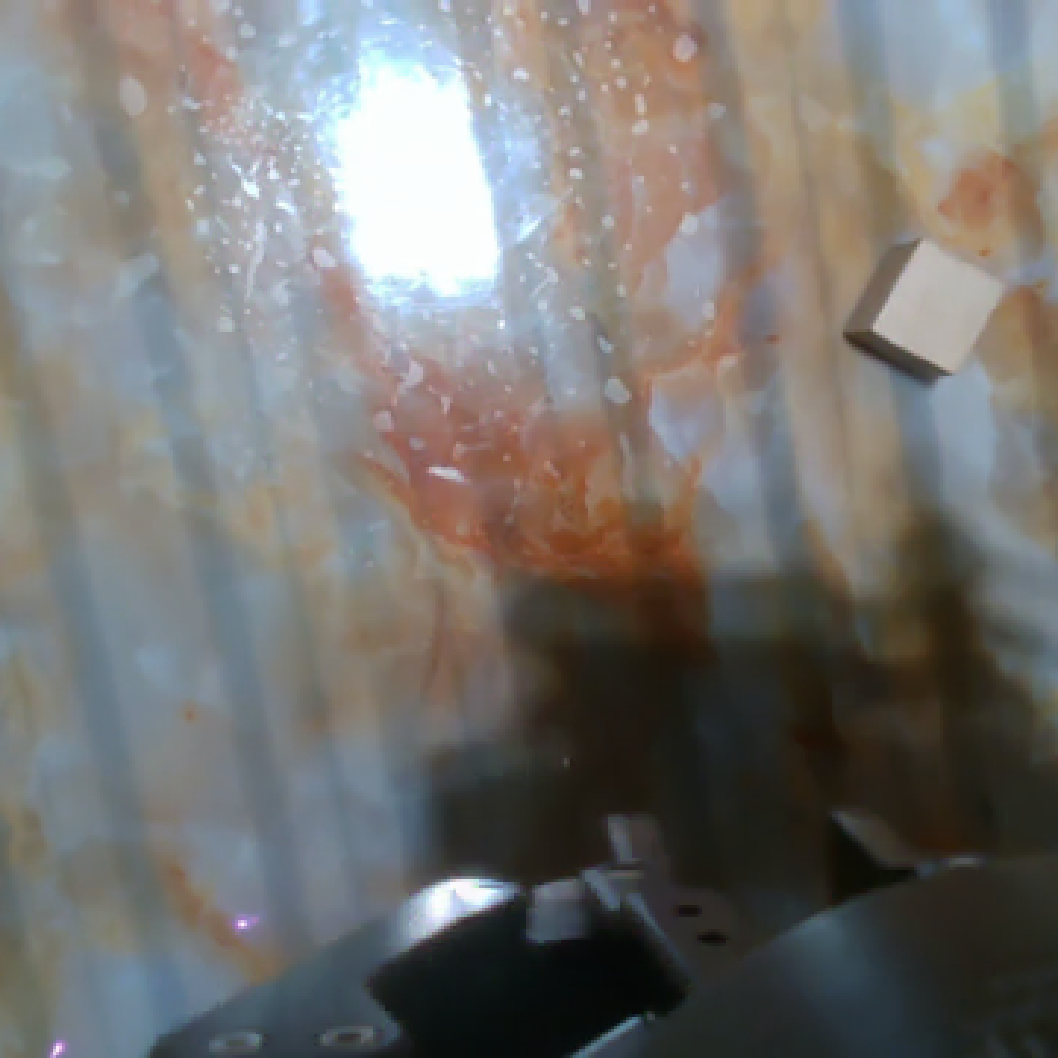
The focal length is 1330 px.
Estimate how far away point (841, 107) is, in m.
0.41
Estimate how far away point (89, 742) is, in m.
0.43
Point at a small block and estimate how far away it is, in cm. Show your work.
Location: (930, 298)
Opposite edges: (870, 279), (975, 338)
Apparent size = √((975 - 870)² + (338 - 279)²) = 120 px
Real size ≈ 3.6 cm
Depth = focal length × real size / apparent size = 1330 × 3.6 / 120 = 39.9 cm
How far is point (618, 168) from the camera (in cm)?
41.0
